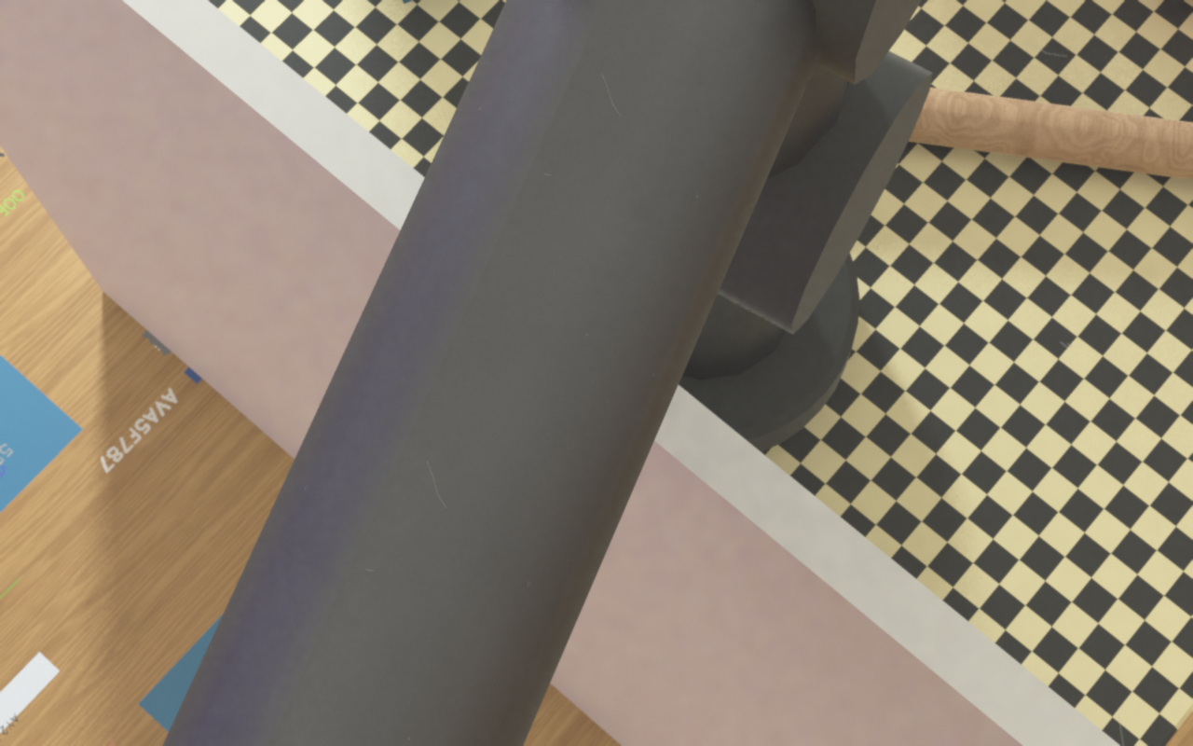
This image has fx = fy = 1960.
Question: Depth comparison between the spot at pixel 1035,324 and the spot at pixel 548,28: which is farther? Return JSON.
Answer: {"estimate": "spot at pixel 1035,324"}

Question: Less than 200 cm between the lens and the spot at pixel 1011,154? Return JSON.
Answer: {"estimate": true}

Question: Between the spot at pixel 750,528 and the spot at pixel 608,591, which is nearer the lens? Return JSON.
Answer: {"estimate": "spot at pixel 750,528"}

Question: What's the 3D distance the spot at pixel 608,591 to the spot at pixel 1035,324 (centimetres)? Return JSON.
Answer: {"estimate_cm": 24}

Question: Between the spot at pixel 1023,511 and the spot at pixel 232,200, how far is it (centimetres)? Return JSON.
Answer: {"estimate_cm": 37}

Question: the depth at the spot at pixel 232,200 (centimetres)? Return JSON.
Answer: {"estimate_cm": 85}

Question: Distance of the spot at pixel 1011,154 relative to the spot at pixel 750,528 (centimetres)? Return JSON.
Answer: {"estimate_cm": 31}

